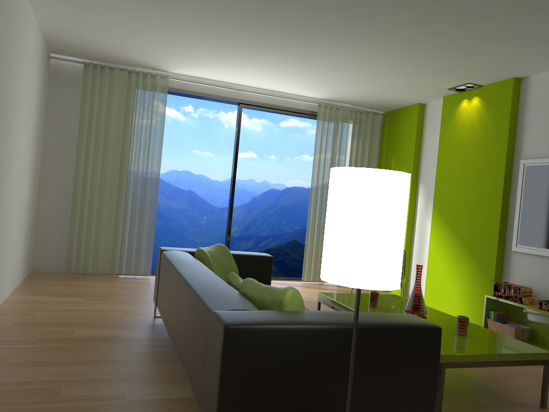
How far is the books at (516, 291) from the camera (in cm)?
461.6
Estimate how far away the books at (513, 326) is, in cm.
457.5
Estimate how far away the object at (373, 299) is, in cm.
381.2
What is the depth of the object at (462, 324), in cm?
316.0
